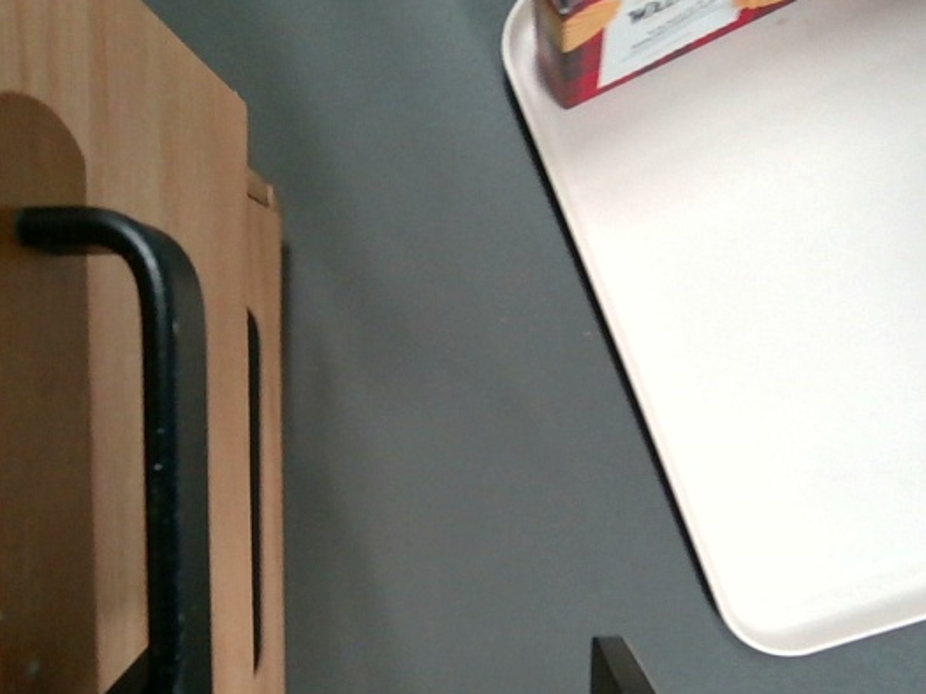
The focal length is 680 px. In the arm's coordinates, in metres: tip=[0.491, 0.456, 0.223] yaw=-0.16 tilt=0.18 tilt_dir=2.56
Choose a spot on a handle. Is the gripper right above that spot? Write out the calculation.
Handle: at (178, 522)
Where the gripper would land: (482, 486)
Offset right in the picture ≈ -0.030 m
Offset up in the picture ≈ 0.036 m (measured in the arm's xy plane; from this camera angle, the point appears below the landing spot)
Picture right, in the arm's axes = (cos(yaw), sin(yaw)) = (cos(-0.16), sin(-0.16)) = (0.987, -0.159)
Picture up, in the arm's axes = (-sin(yaw), cos(yaw)) = (0.159, 0.987)
Move = offset right · picture right + offset up · picture up = -0.030 · (0.987, -0.159) + 0.036 · (0.159, 0.987) = (-0.024, 0.040) m
New position = tip + move = (0.491, 0.456) + (-0.024, 0.040) = (0.467, 0.496) m
Distance to move = √((-0.024)² + 0.040²) = 0.047 m
Lined up (within 0.02 m)? 0.047 ≥ 0.02, so no
